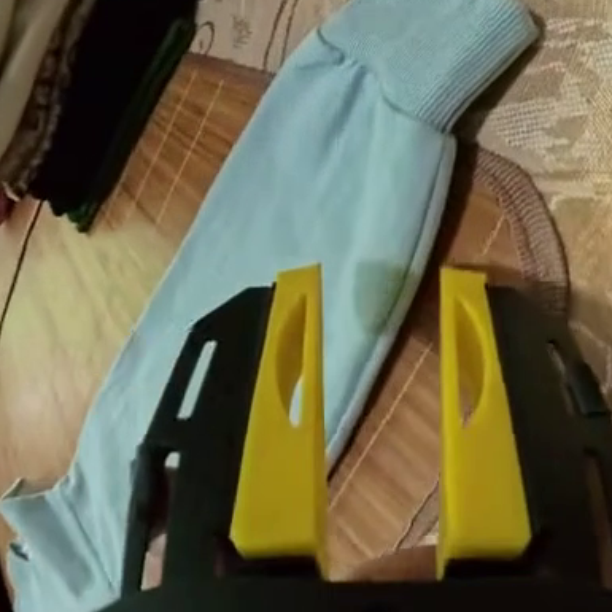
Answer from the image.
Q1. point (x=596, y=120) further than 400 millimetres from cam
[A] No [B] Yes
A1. [A]

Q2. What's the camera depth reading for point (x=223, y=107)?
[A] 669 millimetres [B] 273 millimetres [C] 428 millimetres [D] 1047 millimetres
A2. [C]

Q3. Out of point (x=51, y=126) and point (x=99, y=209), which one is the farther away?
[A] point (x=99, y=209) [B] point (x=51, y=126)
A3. [A]

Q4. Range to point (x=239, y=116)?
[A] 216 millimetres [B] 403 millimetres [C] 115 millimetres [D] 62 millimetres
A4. [B]

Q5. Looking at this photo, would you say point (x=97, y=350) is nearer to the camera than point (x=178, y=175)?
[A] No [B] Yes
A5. [A]

